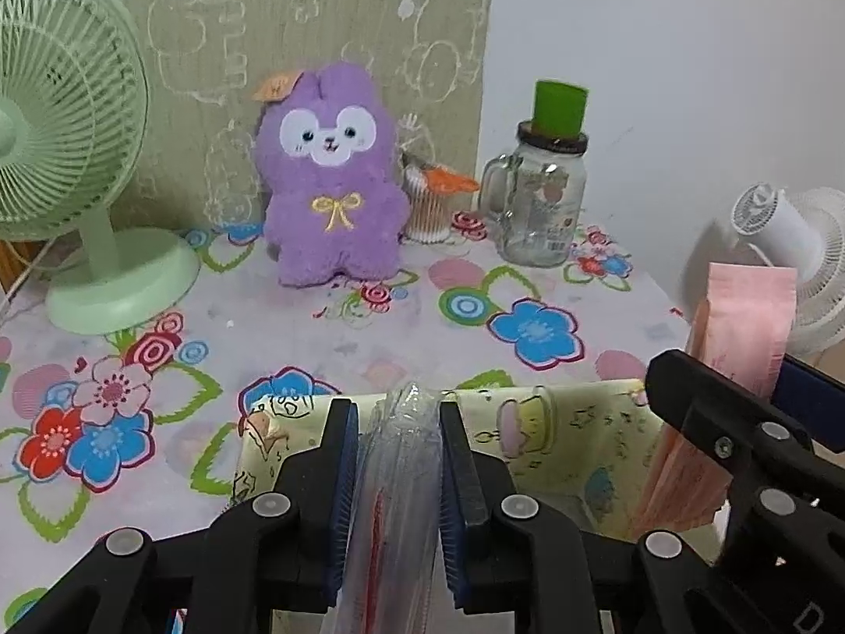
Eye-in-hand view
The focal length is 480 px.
Measured horizontally, which is nearer the right border of the photo: the purple plush toy or the pink packet at (740, 327)?

the pink packet

Between the purple plush toy and the green desk fan, which would min() with key set to pixel x return, the purple plush toy or the green desk fan?

the green desk fan

Which direction, left or right as seen in the image, should the pink packet at (740, 327) be nudged to get it farther from the green desk fan?

right

Under the rule 'ignore the green desk fan unless it is the farther of it and the purple plush toy from the lens', is the green desk fan ignored?

yes

Rebuilding this photo as paper cutout layers, should the green desk fan be placed in front of the pink packet at (740, 327)?

no

If the camera moved only as far as the purple plush toy is away, would it still fall short of the pink packet at (740, 327)?

no

